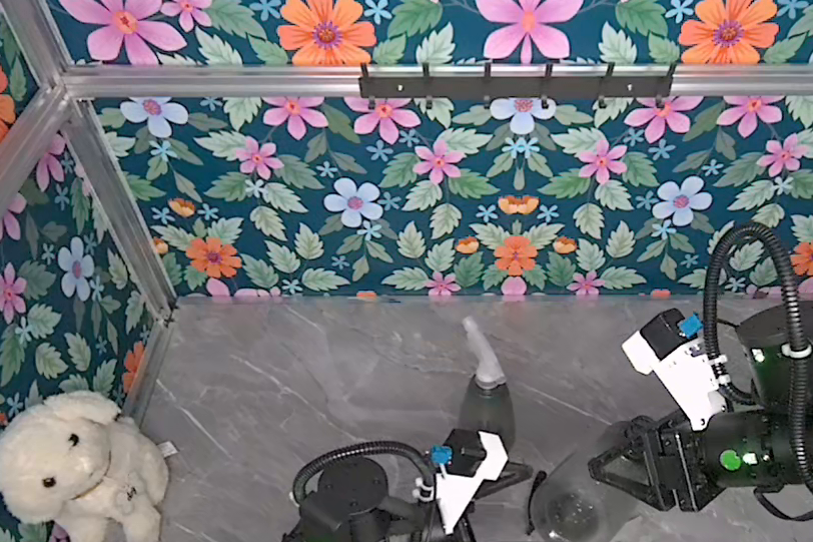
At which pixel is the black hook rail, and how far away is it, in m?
(428, 87), 0.938 m
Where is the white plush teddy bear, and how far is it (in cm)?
(74, 462), 83.5 cm
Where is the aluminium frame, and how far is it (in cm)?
(70, 93), 94.9 cm
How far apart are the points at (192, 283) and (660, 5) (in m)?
0.847
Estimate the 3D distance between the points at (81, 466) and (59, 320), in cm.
25.9
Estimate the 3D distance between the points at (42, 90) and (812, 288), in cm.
119.1
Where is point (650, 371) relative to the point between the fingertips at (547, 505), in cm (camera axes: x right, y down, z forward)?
7.0, -12.9, -12.2
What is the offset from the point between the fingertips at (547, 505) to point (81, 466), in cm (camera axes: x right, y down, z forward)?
-51.8, -1.9, 13.7
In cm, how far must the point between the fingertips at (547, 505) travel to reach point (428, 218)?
59.6
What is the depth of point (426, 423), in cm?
108.5
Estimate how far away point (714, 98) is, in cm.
99.5
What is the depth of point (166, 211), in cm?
112.9
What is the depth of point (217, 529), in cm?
97.1
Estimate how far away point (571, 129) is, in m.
1.033
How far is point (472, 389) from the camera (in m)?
0.950
